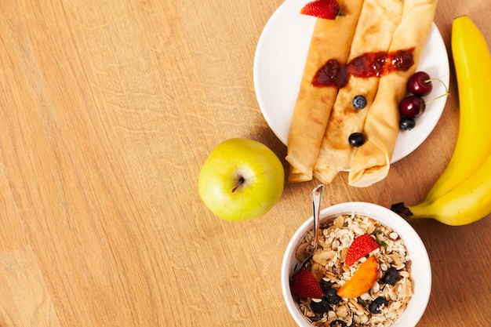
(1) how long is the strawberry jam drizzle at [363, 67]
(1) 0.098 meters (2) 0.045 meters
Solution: 1
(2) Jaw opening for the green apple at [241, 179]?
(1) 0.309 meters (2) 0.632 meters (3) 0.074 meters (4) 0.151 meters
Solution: 3
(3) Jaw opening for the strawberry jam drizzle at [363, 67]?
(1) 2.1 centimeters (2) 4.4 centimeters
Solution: 1
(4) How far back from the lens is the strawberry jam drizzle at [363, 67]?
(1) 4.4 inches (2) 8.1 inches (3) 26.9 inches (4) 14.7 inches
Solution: 3
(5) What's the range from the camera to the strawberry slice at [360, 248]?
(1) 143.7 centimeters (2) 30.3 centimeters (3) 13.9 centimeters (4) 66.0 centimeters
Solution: 4
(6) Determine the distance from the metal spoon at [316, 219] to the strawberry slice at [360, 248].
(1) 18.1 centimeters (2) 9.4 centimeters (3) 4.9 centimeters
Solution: 3
